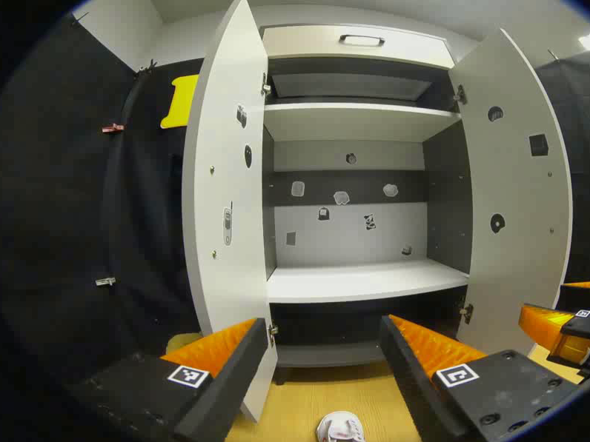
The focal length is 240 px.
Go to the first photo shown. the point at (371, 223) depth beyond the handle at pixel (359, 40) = 10.9 inches.
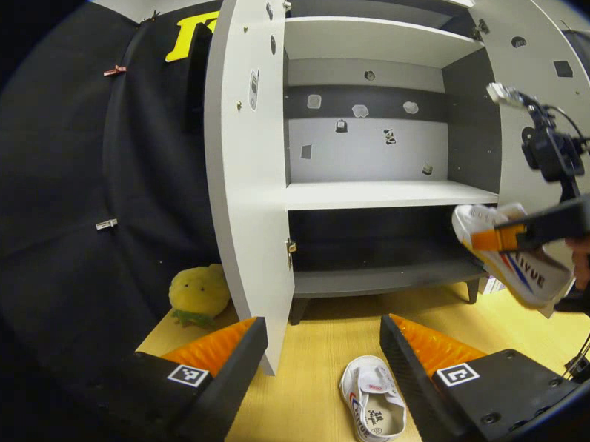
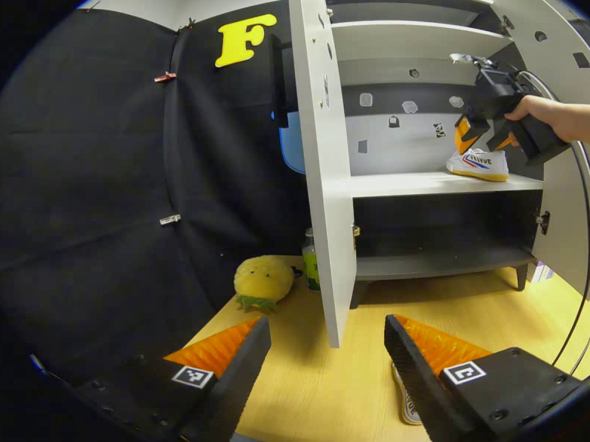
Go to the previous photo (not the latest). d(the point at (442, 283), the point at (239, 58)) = 21.8 inches.
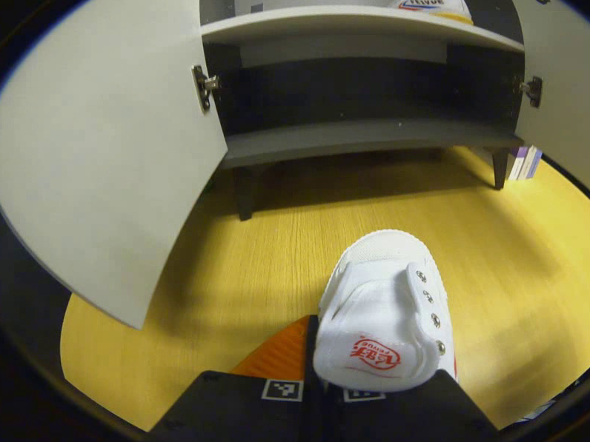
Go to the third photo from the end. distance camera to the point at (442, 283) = 16.6 inches.
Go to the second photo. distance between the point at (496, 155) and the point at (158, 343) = 36.4 inches.
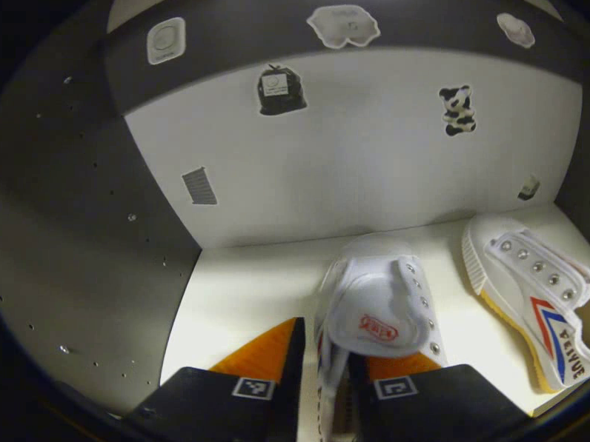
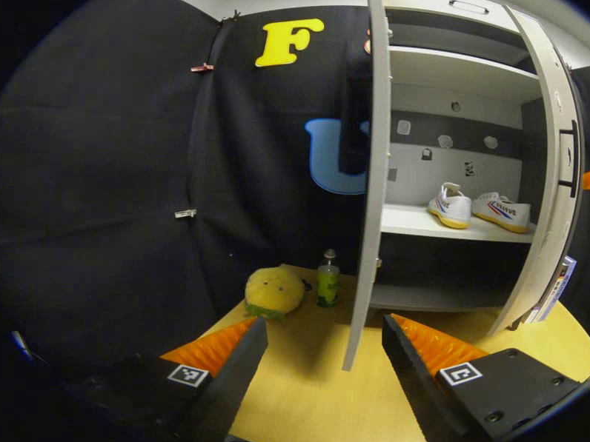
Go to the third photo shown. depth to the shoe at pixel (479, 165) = 15.7 inches.
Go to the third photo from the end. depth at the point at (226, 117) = 12.6 inches.
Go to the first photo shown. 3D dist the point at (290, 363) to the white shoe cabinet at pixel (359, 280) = 10.8 inches.
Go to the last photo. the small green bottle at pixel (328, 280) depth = 25.7 inches.
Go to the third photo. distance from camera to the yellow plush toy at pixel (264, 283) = 24.4 inches.
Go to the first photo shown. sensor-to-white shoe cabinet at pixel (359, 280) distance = 20.2 inches.
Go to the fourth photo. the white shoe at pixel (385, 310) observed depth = 4.2 inches.
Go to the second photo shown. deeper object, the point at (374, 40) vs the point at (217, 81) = The point at (374, 40).
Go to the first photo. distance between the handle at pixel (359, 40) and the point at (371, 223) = 24.4 inches.
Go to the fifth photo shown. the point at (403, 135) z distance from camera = 6.3 inches.
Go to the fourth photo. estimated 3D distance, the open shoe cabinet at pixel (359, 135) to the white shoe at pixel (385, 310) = 9.2 inches.
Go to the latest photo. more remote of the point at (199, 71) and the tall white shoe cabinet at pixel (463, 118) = The point at (199, 71).
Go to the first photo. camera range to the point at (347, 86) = 25.0 inches.
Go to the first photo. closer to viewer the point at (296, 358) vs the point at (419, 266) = The point at (296, 358).
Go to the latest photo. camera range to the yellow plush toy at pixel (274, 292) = 24.8 inches.
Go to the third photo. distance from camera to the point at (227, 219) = 37.4 inches.
